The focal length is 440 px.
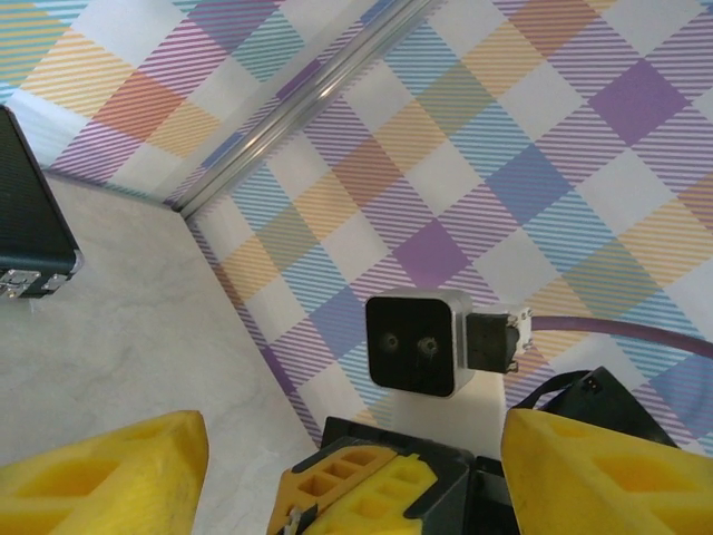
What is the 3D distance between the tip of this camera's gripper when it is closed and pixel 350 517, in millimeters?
39

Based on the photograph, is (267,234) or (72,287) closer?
(72,287)

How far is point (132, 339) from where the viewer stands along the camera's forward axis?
47.6cm

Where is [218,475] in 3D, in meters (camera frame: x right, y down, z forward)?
(-0.138, 0.217, 0.456)

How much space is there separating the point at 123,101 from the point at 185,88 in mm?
83

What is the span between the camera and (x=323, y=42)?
2.193 ft

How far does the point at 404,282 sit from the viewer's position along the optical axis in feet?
2.240

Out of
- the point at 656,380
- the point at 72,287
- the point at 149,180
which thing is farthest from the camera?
the point at 149,180

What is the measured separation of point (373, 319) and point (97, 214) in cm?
50.9

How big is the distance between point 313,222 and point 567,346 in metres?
0.429

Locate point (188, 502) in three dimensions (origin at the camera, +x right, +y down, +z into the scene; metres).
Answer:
(-0.031, 0.045, 0.084)

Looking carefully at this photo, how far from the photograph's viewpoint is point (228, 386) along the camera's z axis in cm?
56.5

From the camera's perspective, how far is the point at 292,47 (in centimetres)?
63.9

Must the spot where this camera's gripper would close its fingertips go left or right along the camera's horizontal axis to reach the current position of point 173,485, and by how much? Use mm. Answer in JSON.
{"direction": "left", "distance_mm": 32}

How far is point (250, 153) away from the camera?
756 millimetres

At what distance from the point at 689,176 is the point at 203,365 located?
0.676 metres

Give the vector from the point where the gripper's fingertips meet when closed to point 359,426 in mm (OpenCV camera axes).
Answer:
(3, 34, 98)

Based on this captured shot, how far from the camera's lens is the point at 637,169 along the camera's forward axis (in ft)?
1.931

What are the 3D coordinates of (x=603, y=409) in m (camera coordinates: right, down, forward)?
(0.121, 0.067, 0.208)

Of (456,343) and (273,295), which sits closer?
(456,343)

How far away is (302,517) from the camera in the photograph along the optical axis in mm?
117

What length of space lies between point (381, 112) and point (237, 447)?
21.11 inches

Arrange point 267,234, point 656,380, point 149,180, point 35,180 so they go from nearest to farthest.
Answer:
point 35,180 < point 656,380 < point 149,180 < point 267,234

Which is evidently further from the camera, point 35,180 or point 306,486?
point 35,180

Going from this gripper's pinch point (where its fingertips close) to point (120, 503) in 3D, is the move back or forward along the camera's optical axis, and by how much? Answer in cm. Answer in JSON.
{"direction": "back", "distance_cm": 3.3}

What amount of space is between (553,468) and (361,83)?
2.409 feet

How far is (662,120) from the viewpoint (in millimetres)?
582
